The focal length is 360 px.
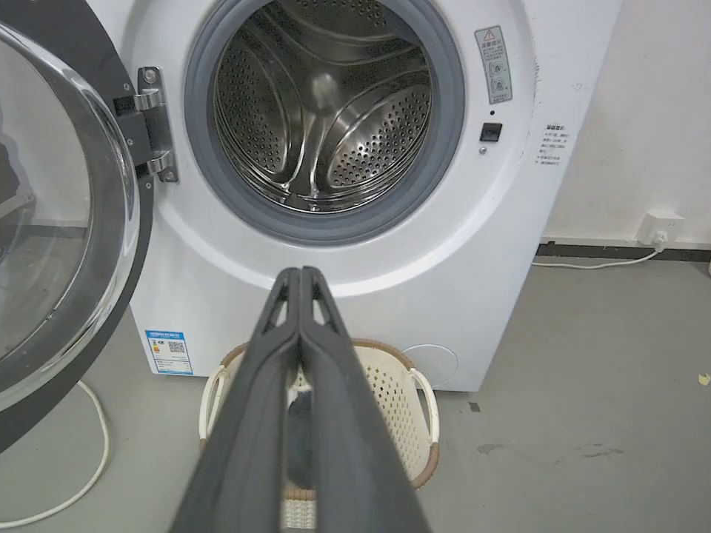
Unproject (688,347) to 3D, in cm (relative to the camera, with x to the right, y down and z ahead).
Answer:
(74.7, 18.3, 88.0)

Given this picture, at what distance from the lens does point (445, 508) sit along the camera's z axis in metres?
0.543

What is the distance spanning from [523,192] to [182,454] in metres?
0.635

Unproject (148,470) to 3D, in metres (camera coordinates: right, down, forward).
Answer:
(-0.324, 0.322, 0.527)

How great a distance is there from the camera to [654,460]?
642mm

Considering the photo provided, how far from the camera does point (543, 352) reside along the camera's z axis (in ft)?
2.745

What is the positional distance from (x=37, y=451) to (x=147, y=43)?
25.69 inches

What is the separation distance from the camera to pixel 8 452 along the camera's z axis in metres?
0.514

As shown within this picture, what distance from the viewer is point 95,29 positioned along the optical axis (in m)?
0.295

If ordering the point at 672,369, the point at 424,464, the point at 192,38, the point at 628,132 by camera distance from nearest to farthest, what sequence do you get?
the point at 192,38 → the point at 424,464 → the point at 672,369 → the point at 628,132

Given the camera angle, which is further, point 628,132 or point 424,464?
point 628,132

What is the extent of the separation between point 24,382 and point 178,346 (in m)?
0.365

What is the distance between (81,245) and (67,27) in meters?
0.202

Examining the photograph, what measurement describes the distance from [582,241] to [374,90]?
0.806 m

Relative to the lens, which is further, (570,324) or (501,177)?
(570,324)

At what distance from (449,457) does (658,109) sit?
99.6cm

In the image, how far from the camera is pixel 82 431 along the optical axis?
562 millimetres

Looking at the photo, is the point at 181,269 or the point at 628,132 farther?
the point at 628,132

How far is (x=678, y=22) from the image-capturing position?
85.0 cm

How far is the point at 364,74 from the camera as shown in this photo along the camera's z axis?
2.356 ft

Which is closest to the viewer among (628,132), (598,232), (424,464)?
(424,464)

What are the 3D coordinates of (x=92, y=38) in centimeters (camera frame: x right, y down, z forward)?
(-24.3, -21.3, 29.4)

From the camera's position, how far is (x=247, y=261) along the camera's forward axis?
0.534m
